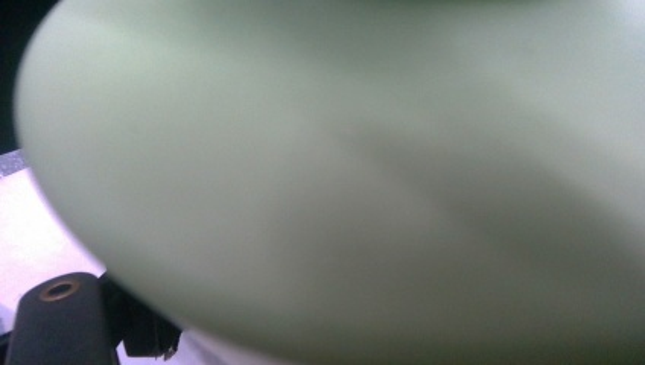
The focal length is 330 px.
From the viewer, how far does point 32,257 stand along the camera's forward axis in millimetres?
297

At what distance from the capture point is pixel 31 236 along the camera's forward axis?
0.311 meters

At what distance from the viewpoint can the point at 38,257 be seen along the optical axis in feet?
0.977

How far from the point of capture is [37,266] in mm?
293
